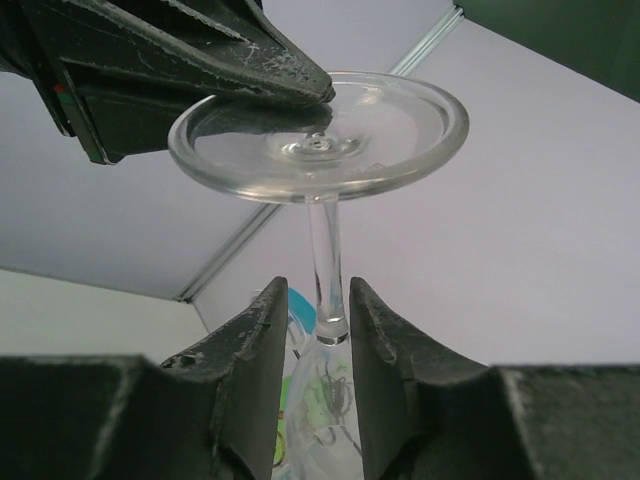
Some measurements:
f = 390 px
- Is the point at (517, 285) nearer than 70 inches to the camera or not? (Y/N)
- Y
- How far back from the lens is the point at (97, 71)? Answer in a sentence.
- The point at (97, 71) appears at a camera distance of 4.7 inches.
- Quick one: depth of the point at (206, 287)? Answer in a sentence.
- The point at (206, 287) has a depth from the camera of 40.1 inches.
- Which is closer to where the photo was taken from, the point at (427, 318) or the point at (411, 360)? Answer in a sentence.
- Of the point at (411, 360) and the point at (427, 318), the one nearer the lens is the point at (411, 360).
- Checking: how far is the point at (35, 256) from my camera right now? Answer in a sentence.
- Looking through the camera, the point at (35, 256) is about 27.8 inches away.
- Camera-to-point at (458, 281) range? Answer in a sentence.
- The depth of the point at (458, 281) is 28.3 inches.
